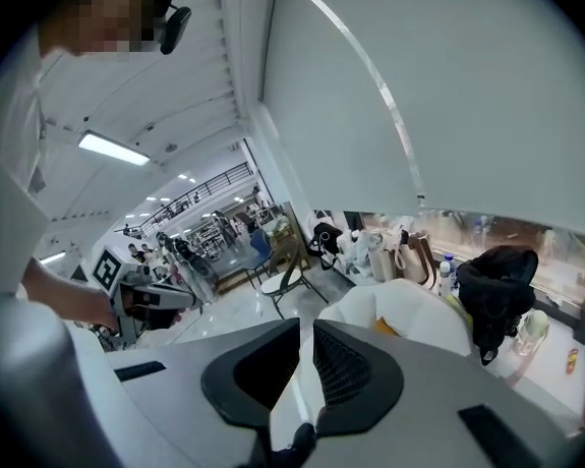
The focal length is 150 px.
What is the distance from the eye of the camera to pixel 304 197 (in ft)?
7.293

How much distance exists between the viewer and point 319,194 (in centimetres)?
168.4

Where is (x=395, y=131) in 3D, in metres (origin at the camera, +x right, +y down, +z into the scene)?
(0.438, -0.460, 0.526)

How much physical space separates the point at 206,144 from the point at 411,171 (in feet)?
11.227

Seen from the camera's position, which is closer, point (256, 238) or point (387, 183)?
point (387, 183)

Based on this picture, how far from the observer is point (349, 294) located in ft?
2.562

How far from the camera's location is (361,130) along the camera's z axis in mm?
707

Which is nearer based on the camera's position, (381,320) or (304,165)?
(381,320)

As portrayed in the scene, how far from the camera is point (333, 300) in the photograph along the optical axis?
1.395 metres

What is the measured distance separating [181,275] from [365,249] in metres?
2.905

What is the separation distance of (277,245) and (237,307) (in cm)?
108.7

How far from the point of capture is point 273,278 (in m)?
1.520

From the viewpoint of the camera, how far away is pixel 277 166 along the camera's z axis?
2115mm

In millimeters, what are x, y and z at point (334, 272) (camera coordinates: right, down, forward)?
(510, 469, 1805)

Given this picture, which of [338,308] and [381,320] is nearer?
[381,320]

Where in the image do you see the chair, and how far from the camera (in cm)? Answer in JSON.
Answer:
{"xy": [420, 317], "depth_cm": 41.4}

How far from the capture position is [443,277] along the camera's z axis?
46.1 cm

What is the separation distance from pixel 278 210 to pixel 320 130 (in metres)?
2.564
